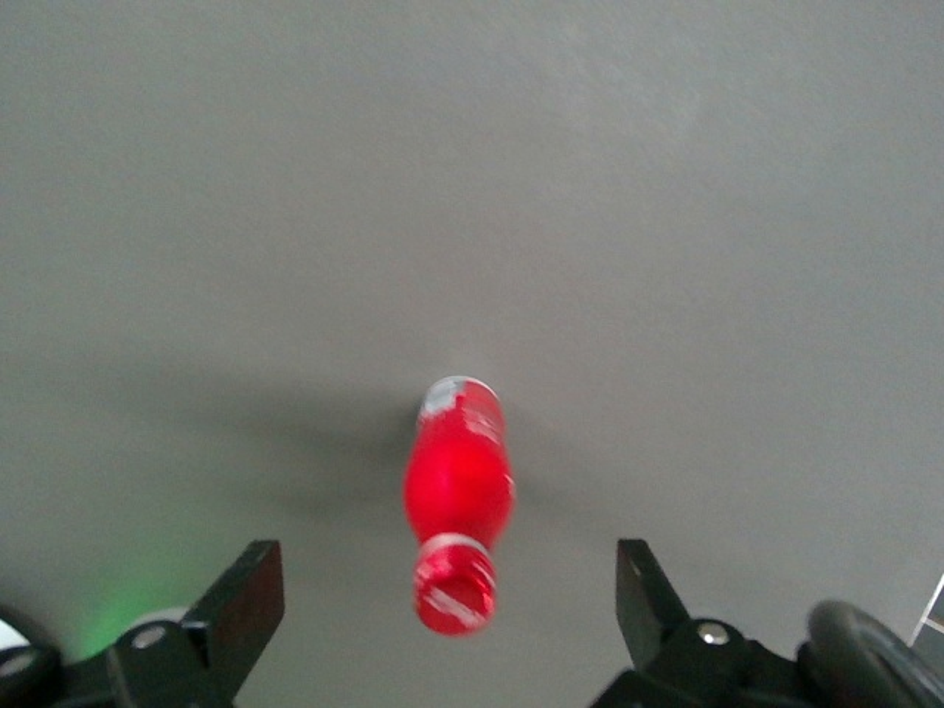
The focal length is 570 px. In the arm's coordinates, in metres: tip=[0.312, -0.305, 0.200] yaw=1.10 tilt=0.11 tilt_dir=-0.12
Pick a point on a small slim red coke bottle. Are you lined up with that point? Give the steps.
Small slim red coke bottle: pixel (460, 486)
Going straight down, the gripper lands at: (451, 361)
Offset right in the image ≈ 0.004 m
Offset up in the image ≈ -0.012 m
Image right, in the arm's axes = (cos(yaw), sin(yaw)) = (cos(1.10), sin(1.10)) = (0.454, 0.891)
Image up, in the arm's axes = (-sin(yaw), cos(yaw)) = (-0.891, 0.454)
Move = offset right × image right + offset up × image up = 0.004 × (0.454, 0.891) + (-0.012) × (-0.891, 0.454) = (0.013, -0.002) m
Goal = tip + move = (0.312, -0.305) + (0.013, -0.002) = (0.325, -0.307) m
Length of the move = √(0.013² + (-0.002)²) = 0.013 m
Lined up (within 0.02 m)? 0.013 < 0.02, so yes
